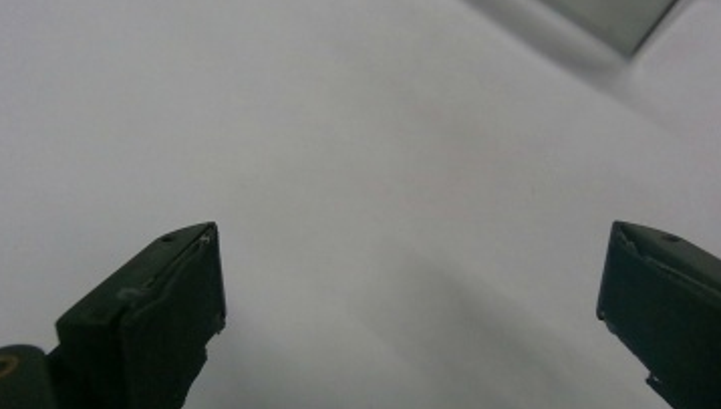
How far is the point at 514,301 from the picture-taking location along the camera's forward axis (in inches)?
5.52

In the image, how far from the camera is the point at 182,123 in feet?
0.56

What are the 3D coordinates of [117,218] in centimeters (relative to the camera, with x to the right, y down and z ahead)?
(-8.7, 0.5, 16.0)

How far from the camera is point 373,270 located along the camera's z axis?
0.481 feet

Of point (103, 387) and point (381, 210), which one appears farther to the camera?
point (381, 210)

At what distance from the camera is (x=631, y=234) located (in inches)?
3.20

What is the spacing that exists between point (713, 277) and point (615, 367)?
81mm

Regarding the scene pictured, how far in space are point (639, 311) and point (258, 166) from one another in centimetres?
12.7

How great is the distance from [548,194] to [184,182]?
0.429 ft

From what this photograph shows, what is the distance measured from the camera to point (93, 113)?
0.17m

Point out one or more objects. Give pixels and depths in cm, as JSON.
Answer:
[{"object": "box", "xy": [601, 1], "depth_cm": 17.4}]

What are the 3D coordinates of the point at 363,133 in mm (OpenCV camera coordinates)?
(1, -26, 163)

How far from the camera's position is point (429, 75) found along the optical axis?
6.69 inches

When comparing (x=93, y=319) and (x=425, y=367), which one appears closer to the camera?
(x=93, y=319)

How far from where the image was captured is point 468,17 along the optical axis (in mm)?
178

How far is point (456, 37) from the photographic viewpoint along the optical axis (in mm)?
175

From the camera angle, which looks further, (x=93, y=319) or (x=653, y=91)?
(x=653, y=91)

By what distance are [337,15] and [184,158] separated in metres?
0.09
